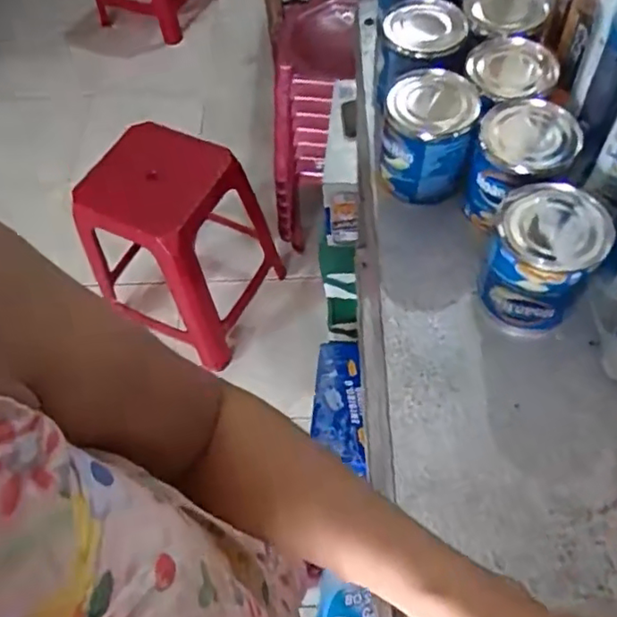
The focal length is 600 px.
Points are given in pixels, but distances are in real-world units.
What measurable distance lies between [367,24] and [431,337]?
1.213ft

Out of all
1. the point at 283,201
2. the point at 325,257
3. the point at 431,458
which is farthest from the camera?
the point at 283,201

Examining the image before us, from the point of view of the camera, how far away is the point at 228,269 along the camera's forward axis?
5.346 feet

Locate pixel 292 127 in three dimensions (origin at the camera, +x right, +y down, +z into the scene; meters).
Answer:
(-0.033, -0.386, 1.281)

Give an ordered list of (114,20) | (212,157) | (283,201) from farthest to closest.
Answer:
1. (114,20)
2. (283,201)
3. (212,157)

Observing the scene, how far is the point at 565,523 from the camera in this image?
375 millimetres

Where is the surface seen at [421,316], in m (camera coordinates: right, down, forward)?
(0.086, 0.006, 0.458)

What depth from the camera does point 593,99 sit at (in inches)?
17.53

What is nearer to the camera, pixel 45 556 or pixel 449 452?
pixel 45 556

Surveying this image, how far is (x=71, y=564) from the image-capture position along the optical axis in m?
0.192

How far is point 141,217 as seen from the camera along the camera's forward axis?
1.276 m

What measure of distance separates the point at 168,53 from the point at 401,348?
2.083m

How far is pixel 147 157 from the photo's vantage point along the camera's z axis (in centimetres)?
123.4

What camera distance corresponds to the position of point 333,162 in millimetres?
883

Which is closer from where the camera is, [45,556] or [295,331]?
[45,556]

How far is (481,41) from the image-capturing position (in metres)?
0.513

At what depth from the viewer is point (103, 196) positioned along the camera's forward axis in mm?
1276

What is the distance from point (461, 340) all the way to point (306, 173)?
3.421ft

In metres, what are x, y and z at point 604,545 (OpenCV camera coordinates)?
(0.181, 0.145, 0.369)

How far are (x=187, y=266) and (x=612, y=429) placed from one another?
3.460 feet

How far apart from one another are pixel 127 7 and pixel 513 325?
212.5cm

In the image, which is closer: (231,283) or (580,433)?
(580,433)
